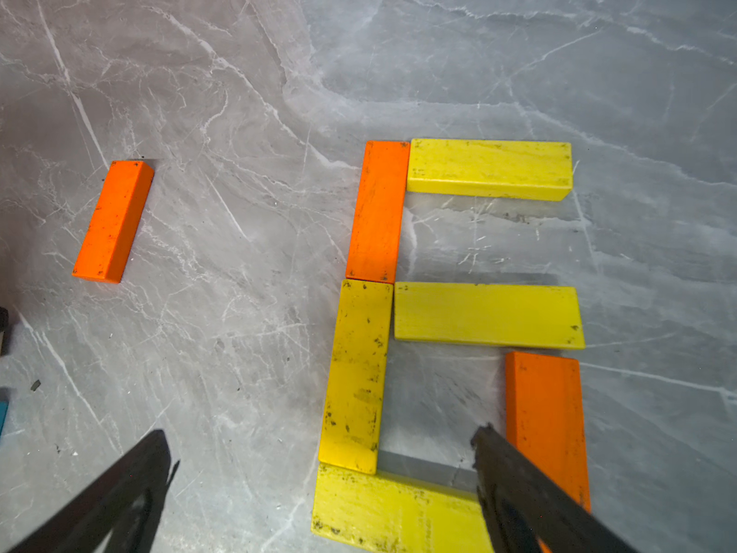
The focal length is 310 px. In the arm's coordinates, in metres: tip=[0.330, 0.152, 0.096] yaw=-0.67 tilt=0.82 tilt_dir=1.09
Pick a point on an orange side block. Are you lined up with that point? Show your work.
Orange side block: pixel (545, 409)
Going straight down, the gripper lands at: (350, 423)
Offset right in the image: about 0.092 m
Offset up in the image: about 0.008 m
Image right, in the arm's axes = (cos(yaw), sin(yaw)) = (cos(-0.67), sin(-0.67)) = (0.784, -0.621)
Image up, in the arm's axes = (-sin(yaw), cos(yaw)) = (0.621, 0.784)
Move = offset right * image right + offset up * image up = 0.092 * (0.784, -0.621) + 0.008 * (0.621, 0.784) = (0.077, -0.051) m
Goal = tip + move = (0.330, 0.152) + (0.077, -0.051) = (0.407, 0.101) m
Distance to move = sqrt(0.077^2 + (-0.051)^2) = 0.092 m
Lined up (within 0.02 m)? 0.092 >= 0.02, so no
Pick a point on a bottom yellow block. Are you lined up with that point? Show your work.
Bottom yellow block: pixel (385, 513)
Going straight down, the gripper lands at: (350, 423)
Offset right in the image: about 0.016 m
Offset up in the image: about -0.036 m
Image right, in the arm's axes = (cos(yaw), sin(yaw)) = (cos(-0.67), sin(-0.67)) = (0.784, -0.621)
Image up, in the arm's axes = (-sin(yaw), cos(yaw)) = (0.621, 0.784)
Move = offset right * image right + offset up * image up = 0.016 * (0.784, -0.621) + (-0.036) * (0.621, 0.784) = (-0.010, -0.038) m
Goal = tip + move = (0.330, 0.152) + (-0.010, -0.038) = (0.320, 0.114) m
Distance to move = sqrt((-0.010)^2 + (-0.038)^2) = 0.039 m
Lined up (within 0.02 m)? 0.039 >= 0.02, so no
